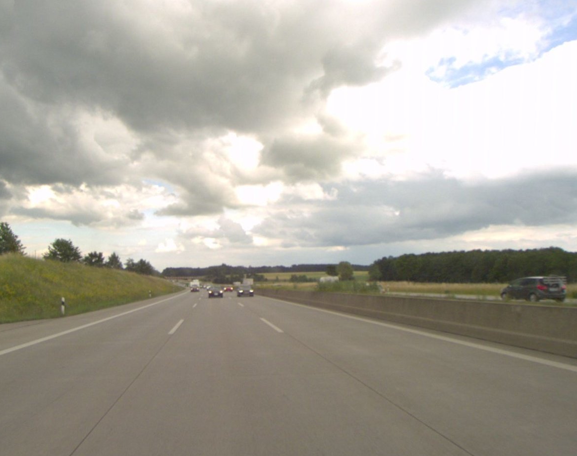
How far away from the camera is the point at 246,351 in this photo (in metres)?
10.5

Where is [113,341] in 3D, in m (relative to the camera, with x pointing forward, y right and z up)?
(12.77, -5.38, -3.42)

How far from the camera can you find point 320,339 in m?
12.6

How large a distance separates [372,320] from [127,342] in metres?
9.91

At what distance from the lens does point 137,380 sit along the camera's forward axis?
7397mm

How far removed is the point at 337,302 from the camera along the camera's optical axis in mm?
24645

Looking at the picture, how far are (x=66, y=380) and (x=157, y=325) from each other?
34.9 feet

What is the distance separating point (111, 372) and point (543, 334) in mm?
6901

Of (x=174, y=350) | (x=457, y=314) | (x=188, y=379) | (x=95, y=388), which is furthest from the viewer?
(x=457, y=314)

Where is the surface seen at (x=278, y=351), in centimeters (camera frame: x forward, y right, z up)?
(1060, -29, -296)

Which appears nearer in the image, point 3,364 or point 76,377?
point 76,377

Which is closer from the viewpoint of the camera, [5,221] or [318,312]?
[318,312]

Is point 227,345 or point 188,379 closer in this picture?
point 188,379

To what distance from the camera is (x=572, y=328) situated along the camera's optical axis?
4334mm

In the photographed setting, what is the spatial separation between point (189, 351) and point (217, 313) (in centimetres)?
1368

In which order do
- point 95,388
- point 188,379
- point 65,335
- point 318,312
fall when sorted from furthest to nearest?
point 318,312
point 65,335
point 188,379
point 95,388

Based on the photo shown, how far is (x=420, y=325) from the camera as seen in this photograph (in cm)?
1484

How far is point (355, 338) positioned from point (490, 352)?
141 inches

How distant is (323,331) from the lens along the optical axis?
586 inches

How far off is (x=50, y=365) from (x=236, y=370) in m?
4.28

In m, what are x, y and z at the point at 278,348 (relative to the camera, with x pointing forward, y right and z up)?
(11.14, -0.31, -3.02)

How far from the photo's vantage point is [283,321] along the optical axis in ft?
61.1

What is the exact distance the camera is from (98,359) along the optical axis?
31.5ft
